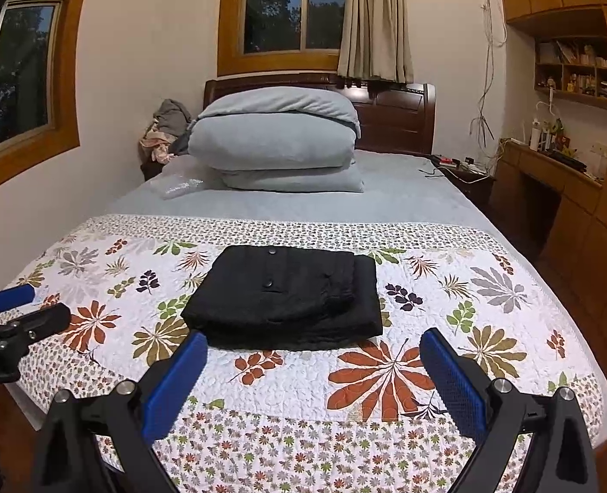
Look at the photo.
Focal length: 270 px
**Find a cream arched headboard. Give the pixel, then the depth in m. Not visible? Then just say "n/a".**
n/a

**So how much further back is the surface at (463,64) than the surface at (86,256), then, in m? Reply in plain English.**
Depth difference is 0.861 metres.

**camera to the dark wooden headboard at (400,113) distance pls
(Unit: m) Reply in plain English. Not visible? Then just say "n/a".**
1.730 metres, roughly.

